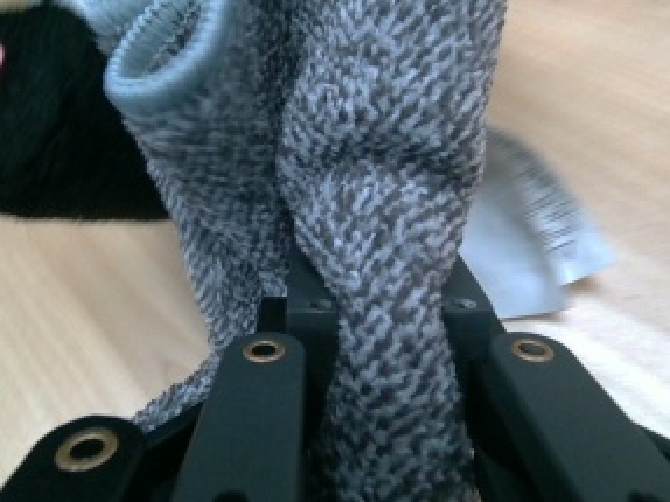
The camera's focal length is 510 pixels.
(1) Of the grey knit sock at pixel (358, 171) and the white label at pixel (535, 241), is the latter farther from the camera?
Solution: yes
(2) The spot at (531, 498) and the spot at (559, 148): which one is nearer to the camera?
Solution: The spot at (531, 498) is closer to the camera.
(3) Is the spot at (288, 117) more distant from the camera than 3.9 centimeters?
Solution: yes
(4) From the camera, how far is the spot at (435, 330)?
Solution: Approximately 7.6 centimeters.
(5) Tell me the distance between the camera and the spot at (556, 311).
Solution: The depth is 15.8 centimeters.
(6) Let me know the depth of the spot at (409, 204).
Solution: Around 8.0 centimeters.
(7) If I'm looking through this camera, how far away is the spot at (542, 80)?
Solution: It's about 19.1 centimeters away.
